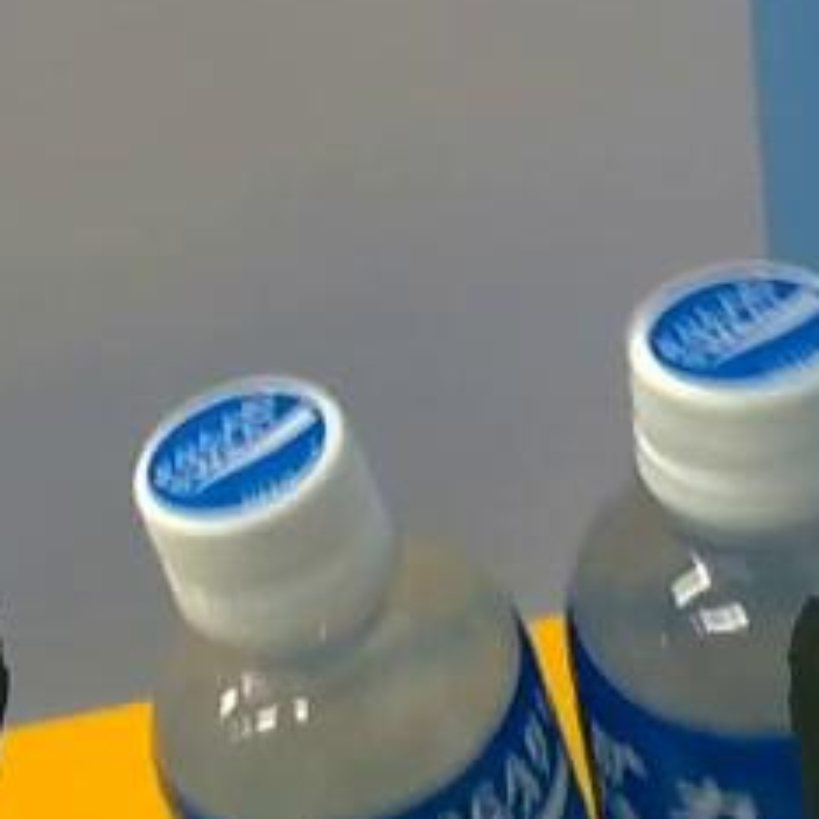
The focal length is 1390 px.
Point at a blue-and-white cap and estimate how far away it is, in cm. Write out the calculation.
Pixel: (740, 348)
Endpoints: (741, 264), (750, 534)
Apparent size = √((750 − 741)² + (534 − 264)²) = 270 px
Actual size ≈ 3.6 cm
Depth = focal length × actual size ÷ apparent size = 1390 × 3.6 ÷ 270 = 18.5 cm
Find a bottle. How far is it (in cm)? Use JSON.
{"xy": [358, 743], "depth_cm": 19.2}
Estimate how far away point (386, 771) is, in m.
0.193
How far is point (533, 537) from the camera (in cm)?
60.9
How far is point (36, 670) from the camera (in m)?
0.641
